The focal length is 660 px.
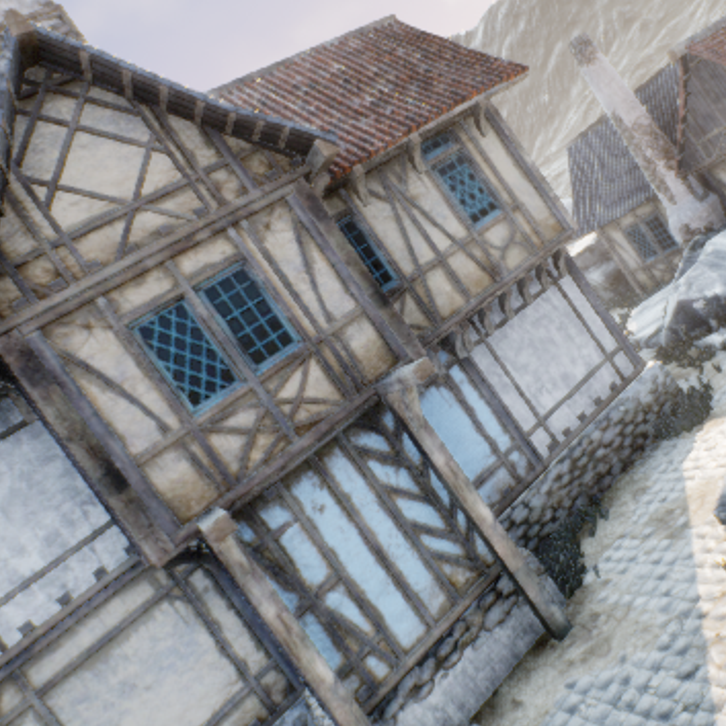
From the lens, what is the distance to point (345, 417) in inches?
345

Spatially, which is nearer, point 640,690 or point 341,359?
point 640,690

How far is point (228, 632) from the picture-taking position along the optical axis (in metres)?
10.3

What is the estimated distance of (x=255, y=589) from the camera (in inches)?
309

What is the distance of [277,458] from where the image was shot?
27.5 feet

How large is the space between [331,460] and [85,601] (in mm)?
3805

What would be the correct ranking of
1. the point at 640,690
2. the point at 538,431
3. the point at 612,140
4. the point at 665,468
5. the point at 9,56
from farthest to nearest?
1. the point at 612,140
2. the point at 538,431
3. the point at 665,468
4. the point at 9,56
5. the point at 640,690

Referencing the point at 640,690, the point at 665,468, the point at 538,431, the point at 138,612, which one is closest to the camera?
the point at 640,690

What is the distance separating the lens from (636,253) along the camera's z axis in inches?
826

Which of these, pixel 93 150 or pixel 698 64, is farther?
pixel 698 64

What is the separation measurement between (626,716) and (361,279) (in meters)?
5.92

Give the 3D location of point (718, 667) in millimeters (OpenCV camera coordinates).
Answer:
(3568, 3011, 6502)

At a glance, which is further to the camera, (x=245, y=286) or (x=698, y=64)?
(x=698, y=64)

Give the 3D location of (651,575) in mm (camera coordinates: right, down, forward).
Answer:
(3798, 2747, 8520)

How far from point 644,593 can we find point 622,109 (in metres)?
13.9

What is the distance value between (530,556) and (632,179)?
48.8 feet

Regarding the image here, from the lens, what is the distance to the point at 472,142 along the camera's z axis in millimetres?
11289

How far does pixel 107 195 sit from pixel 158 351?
2021 millimetres

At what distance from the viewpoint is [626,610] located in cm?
829

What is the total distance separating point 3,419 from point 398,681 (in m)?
6.28

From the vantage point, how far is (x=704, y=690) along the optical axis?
6.41 metres

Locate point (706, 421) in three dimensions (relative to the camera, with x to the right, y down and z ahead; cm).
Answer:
(605, 102, 1099)

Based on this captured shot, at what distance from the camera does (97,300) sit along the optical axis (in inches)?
319
